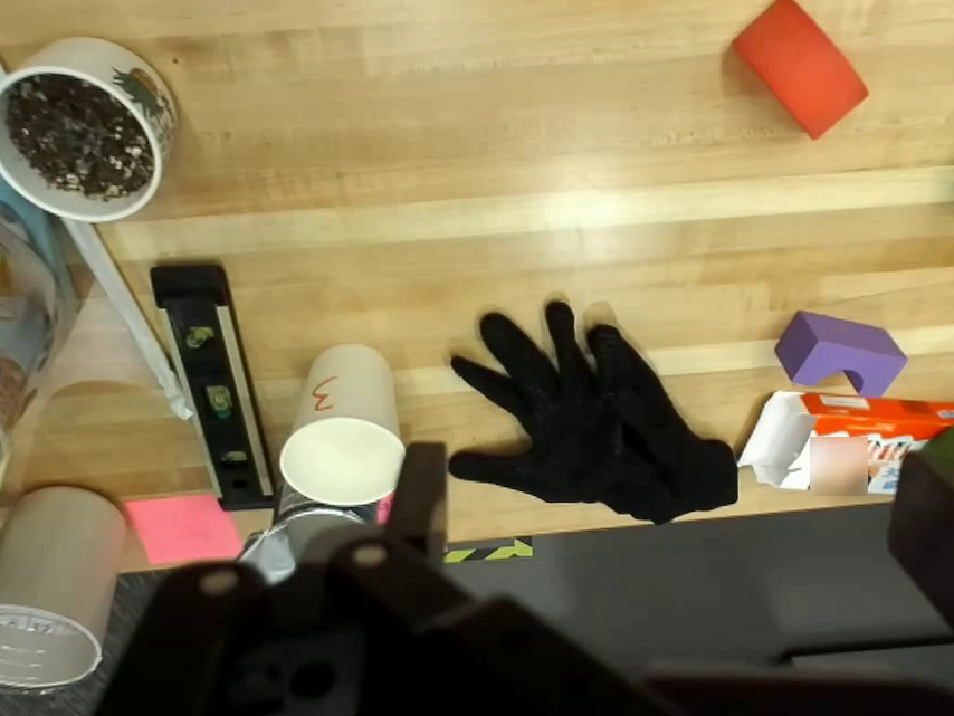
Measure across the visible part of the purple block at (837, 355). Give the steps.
Actual size ≈ 8.8 cm
Endpoints: (778, 342), (901, 369)
Size in the image = √((901 - 778)² + (369 - 342)²) = 126 px
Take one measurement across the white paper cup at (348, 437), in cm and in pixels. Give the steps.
Actual size ≈ 10.7 cm
Endpoints: (326, 503), (378, 353)
Size in the image = √((378 - 326)² + (503 - 353)²) = 159 px
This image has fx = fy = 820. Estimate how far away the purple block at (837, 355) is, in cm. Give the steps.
Distance = focal length × actual size / size in the image = 820 × 8.8 / 126 = 57.3 cm
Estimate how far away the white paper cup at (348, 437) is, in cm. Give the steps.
Distance = focal length × actual size / size in the image = 820 × 10.7 / 159 = 55.2 cm
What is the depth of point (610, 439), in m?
0.587
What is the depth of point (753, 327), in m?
0.599
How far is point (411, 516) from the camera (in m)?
0.127
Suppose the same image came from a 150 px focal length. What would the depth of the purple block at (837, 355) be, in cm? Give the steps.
Distance = focal length × actual size / size in the image = 150 × 8.8 / 126 = 10.5 cm
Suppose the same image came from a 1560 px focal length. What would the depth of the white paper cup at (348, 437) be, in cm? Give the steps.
Distance = focal length × actual size / size in the image = 1560 × 10.7 / 159 = 105.0 cm
